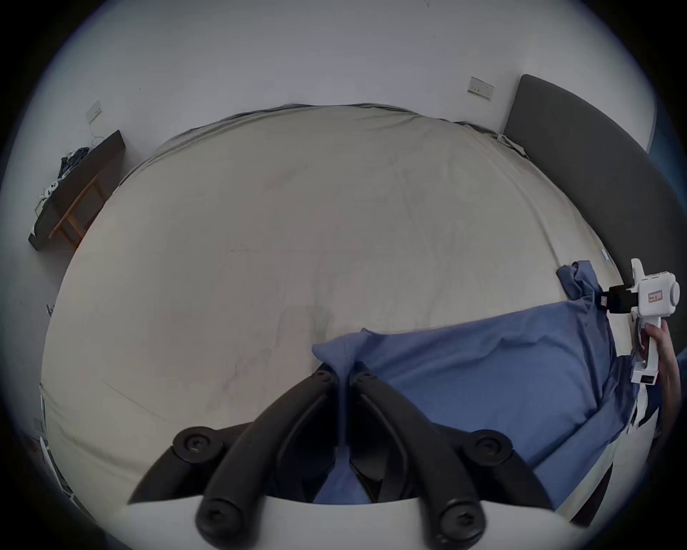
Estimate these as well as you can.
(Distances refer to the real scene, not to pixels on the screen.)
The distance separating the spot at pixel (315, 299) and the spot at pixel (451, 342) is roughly 14.5 centimeters.
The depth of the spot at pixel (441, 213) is 29.9 centimeters.
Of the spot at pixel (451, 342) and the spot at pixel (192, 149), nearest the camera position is the spot at pixel (451, 342).
